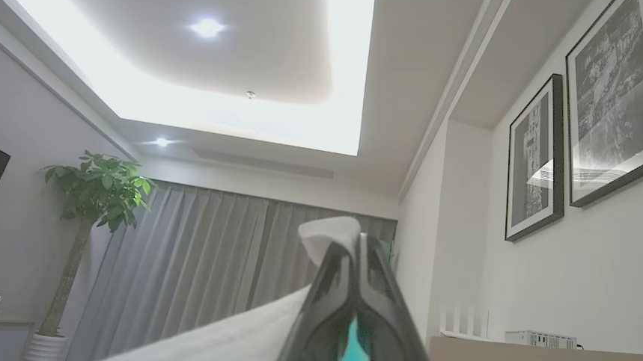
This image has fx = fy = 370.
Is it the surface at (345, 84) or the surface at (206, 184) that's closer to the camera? surface at (345, 84)
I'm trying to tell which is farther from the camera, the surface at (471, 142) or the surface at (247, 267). surface at (247, 267)
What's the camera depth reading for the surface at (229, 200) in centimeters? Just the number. 425
